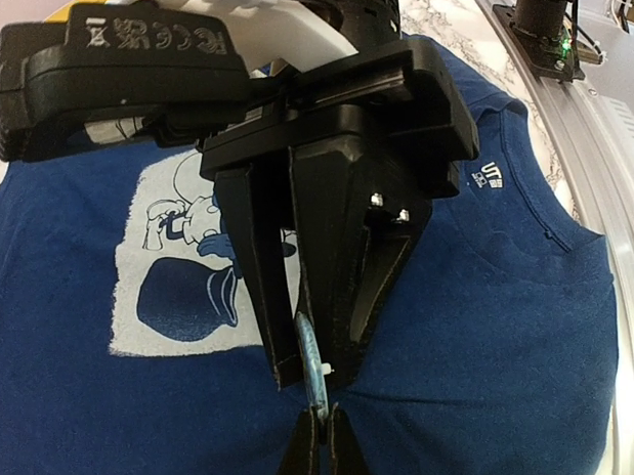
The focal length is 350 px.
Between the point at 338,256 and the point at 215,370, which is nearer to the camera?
the point at 338,256

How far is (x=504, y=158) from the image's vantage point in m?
0.217

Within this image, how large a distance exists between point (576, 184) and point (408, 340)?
178 millimetres

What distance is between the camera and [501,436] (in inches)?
5.00

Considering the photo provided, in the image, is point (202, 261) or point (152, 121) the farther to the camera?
point (202, 261)

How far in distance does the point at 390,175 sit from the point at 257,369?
12.0 centimetres

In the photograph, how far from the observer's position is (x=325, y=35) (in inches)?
3.49

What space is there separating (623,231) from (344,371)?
22.5 cm

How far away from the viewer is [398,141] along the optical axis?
10.3 cm

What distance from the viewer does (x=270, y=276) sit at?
120mm

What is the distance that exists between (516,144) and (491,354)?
0.159 metres

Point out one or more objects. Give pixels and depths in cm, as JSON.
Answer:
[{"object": "brooch", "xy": [312, 366], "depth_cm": 9.8}]

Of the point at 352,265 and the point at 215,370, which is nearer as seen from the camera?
the point at 352,265

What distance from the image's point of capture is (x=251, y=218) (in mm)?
116

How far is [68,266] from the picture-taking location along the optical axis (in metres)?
0.224

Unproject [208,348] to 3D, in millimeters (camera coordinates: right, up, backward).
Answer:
(-60, -61, -177)

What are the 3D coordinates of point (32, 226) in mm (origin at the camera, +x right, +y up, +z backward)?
(-278, 12, -259)

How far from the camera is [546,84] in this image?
10.71 inches
